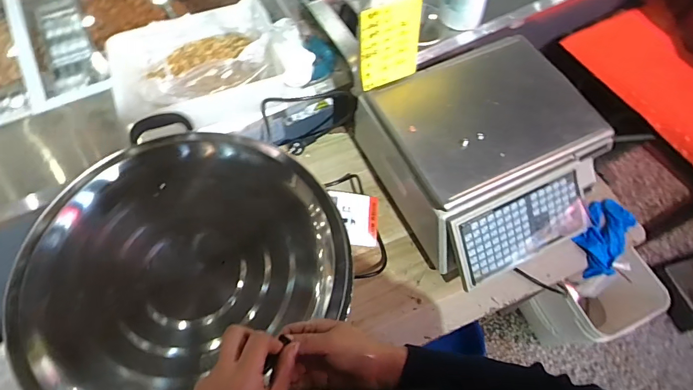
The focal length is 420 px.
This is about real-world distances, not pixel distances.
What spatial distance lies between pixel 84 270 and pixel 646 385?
168.0 cm

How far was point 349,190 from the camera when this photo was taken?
2.936ft

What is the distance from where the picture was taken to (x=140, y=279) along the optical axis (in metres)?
0.589

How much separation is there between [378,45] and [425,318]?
499mm

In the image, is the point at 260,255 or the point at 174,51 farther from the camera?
the point at 174,51

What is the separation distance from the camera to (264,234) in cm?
61.4

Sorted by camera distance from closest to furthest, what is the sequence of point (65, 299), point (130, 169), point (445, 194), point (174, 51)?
point (65, 299) → point (130, 169) → point (445, 194) → point (174, 51)

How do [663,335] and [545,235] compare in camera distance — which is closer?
[545,235]

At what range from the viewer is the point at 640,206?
5.453 ft

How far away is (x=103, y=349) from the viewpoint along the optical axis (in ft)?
1.728

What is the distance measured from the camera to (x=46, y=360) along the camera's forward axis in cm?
50.3

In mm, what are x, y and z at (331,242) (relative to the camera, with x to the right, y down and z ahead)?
(-22, 67, 583)

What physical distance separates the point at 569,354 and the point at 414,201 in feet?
3.474

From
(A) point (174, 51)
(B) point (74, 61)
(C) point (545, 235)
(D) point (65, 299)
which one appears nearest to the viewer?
(D) point (65, 299)

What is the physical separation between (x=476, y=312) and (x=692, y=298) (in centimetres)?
124.6

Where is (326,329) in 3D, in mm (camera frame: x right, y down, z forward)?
(-21, 142, 439)

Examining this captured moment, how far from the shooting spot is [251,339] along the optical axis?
0.378 metres

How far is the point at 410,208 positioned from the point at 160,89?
0.503 m

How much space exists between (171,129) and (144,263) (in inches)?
8.53

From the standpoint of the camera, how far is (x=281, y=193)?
0.625m

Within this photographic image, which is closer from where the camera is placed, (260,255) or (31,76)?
(260,255)

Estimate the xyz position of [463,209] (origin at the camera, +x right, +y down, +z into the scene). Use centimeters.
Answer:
(19.4, 2.5, 68.9)

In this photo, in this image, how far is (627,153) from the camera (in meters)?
1.771
